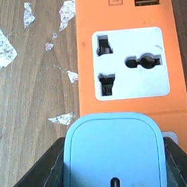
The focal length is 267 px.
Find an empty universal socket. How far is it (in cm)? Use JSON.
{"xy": [130, 64], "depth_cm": 12.7}
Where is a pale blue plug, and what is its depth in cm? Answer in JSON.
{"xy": [114, 170], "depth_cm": 7.0}
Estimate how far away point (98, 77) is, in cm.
12.3
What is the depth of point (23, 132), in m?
0.145
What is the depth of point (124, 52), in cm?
12.6
